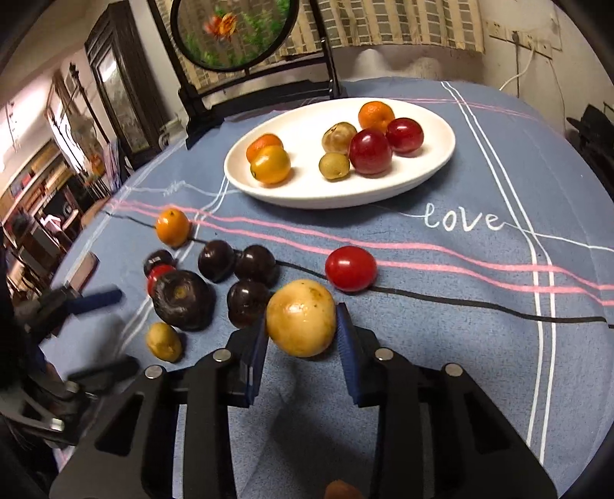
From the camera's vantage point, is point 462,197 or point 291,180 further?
point 291,180

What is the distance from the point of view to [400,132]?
189mm

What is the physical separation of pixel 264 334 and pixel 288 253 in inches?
3.26

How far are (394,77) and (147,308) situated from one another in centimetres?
64.4

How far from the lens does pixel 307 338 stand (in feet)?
0.342

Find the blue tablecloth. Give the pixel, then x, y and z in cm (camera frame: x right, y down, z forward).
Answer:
[441,345], at (7.3, 5.0, 10.3)

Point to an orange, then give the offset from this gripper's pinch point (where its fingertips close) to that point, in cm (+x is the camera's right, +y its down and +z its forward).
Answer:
(172, 227), offset (-13.0, -6.0, 7.7)

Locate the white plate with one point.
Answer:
[307,188]

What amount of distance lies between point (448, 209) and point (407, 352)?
11.5 cm

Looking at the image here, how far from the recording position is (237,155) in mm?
259

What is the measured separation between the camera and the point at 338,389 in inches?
4.19

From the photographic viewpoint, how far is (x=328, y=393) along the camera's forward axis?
0.107m

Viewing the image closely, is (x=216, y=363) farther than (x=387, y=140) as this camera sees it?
No

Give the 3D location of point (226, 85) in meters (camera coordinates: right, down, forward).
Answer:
(-0.167, -0.356, 0.396)

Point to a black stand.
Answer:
[230,30]

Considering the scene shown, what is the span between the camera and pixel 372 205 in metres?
0.183

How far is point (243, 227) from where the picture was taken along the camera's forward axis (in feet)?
0.685

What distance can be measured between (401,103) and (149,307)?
0.382 m

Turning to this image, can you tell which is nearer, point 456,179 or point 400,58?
point 456,179

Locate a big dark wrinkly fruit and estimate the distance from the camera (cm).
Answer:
(183, 299), 14.7 cm

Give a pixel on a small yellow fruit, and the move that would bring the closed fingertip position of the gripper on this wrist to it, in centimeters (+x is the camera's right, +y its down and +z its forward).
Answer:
(163, 341), offset (-9.6, 2.5, 0.2)

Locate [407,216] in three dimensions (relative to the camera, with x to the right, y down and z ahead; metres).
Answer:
(0.079, -0.026, 0.167)

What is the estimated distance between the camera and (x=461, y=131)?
0.722 ft
